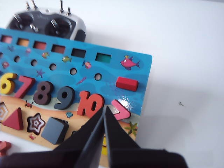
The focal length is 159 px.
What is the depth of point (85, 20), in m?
0.399
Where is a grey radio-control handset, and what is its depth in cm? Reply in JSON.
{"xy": [49, 24], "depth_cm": 31.2}
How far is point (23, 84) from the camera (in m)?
0.269
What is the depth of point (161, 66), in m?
0.312
